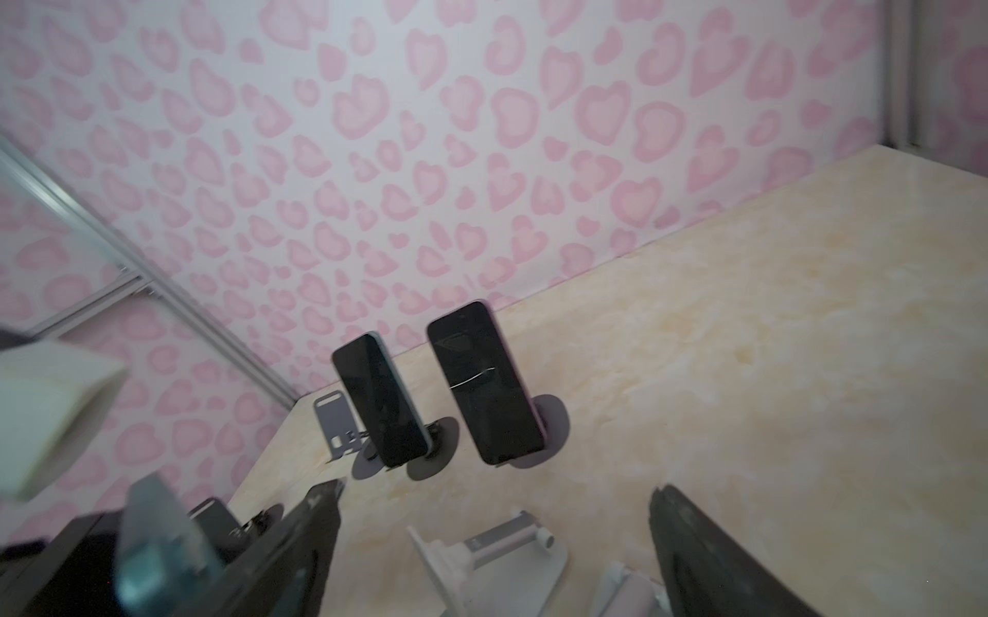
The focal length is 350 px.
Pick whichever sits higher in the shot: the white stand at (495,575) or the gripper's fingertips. the gripper's fingertips
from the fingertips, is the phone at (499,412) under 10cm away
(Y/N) N
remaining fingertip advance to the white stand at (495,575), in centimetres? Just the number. 10.6
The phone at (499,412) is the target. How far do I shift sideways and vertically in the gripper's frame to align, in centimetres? right by 1.1 and down by 14.1
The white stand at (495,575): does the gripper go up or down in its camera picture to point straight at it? down
